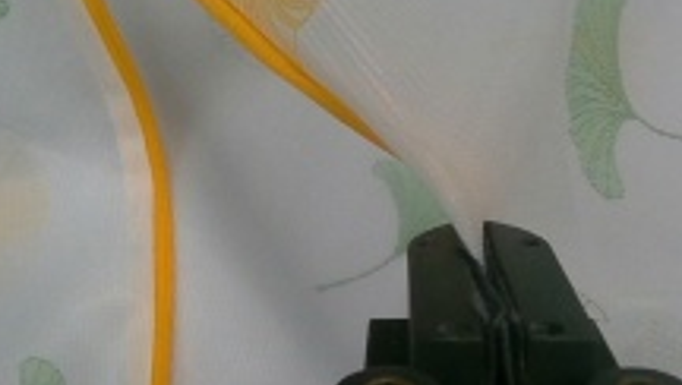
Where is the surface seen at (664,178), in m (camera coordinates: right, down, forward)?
(0.111, -0.005, 0.225)

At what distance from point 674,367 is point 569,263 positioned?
0.045 metres

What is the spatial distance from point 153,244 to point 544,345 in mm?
172

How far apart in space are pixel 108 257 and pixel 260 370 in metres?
0.063

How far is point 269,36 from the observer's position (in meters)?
0.199

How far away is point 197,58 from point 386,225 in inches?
3.56

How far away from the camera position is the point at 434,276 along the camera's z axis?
0.348ft

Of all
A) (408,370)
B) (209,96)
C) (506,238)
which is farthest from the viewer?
(209,96)

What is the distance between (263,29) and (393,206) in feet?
0.228

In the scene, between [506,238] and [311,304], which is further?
[311,304]

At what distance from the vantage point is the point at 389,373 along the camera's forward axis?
0.077 m

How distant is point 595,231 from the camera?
0.219 metres

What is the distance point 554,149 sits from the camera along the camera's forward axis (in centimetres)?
23.3

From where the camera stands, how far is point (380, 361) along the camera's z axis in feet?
0.300

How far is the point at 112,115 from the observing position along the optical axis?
0.244 metres

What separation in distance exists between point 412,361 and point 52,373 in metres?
0.158

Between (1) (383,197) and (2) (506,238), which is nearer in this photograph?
(2) (506,238)

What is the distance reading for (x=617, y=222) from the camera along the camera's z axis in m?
0.219

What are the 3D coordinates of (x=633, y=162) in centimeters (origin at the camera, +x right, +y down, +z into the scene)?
(10.1, -1.1, 22.8)

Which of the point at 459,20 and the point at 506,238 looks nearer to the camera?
the point at 506,238

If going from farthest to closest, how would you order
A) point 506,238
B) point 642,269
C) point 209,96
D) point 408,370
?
point 209,96 > point 642,269 > point 506,238 > point 408,370

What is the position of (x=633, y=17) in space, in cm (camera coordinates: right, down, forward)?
(11.0, -6.6, 25.2)

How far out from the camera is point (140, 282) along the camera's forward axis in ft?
0.727
